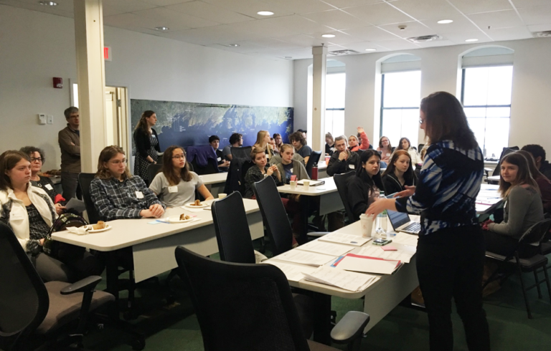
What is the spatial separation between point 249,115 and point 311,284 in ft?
26.2

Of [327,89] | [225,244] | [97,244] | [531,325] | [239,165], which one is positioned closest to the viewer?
[225,244]

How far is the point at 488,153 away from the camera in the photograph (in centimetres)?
897

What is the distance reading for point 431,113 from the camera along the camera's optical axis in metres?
2.03

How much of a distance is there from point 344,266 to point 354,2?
162 inches

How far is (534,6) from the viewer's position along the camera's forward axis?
550 centimetres

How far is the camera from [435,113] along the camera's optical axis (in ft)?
6.61

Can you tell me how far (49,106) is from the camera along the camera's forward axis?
19.6ft

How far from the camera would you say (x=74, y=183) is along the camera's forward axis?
5395mm

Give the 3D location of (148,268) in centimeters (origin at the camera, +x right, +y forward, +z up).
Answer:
(-81, 276, -60)

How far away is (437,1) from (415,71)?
4548 millimetres

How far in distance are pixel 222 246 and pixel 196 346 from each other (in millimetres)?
1103

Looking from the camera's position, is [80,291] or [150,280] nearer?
[80,291]

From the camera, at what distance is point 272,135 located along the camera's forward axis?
10398 millimetres

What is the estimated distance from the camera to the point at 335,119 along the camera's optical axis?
36.1 feet

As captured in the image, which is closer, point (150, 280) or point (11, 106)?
point (150, 280)

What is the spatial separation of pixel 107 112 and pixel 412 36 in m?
5.34

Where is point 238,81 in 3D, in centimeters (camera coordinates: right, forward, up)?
(-79, 926, 202)

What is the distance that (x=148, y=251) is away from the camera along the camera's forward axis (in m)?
2.73

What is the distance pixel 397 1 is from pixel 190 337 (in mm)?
4449

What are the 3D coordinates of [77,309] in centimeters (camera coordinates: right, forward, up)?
(-99, 216, -67)

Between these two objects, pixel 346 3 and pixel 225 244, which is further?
pixel 346 3

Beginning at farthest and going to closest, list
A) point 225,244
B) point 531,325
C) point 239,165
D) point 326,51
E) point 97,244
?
1. point 326,51
2. point 239,165
3. point 531,325
4. point 97,244
5. point 225,244
